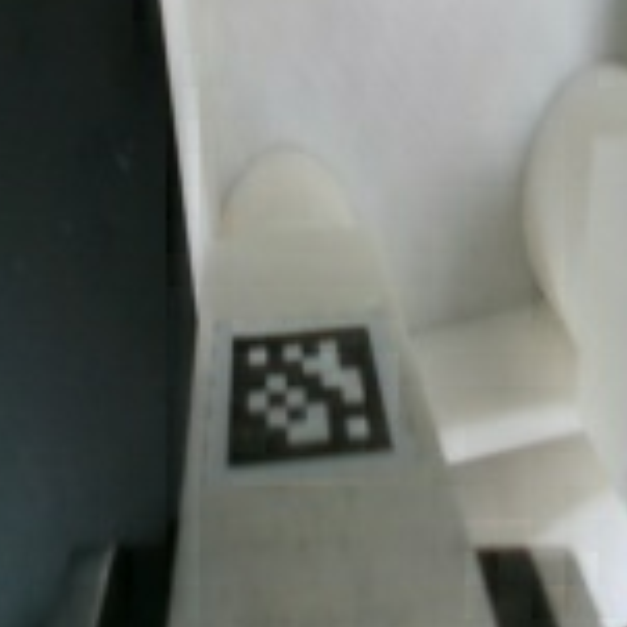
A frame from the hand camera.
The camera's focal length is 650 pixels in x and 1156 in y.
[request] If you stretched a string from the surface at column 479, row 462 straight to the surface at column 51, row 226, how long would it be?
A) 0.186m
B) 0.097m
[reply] B
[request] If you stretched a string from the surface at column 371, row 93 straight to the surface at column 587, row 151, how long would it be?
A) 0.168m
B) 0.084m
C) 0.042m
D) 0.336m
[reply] C
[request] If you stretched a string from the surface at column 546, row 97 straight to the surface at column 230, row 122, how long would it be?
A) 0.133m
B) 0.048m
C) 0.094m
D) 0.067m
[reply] D
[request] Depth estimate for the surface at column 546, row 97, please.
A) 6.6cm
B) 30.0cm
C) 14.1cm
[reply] C
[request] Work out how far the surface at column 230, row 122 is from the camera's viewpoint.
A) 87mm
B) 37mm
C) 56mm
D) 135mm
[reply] D
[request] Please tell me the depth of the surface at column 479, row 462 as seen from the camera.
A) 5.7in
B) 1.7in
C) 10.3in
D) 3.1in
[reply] A
